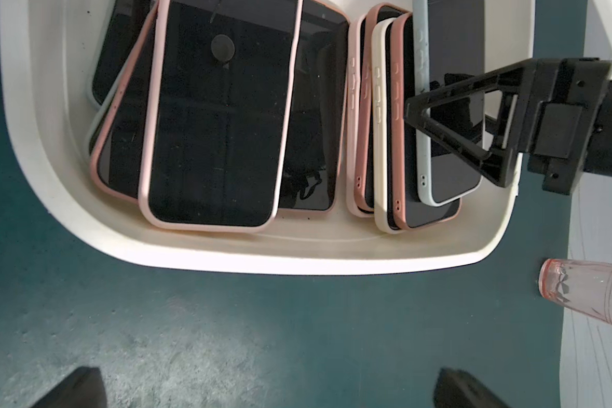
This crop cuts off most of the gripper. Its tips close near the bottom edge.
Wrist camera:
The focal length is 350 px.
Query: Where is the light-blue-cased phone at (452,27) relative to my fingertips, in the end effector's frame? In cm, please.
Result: right 13.2 centimeters; up 7.5 centimeters; forward 21.6 centimeters
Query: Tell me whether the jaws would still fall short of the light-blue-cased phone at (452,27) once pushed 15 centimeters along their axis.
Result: yes
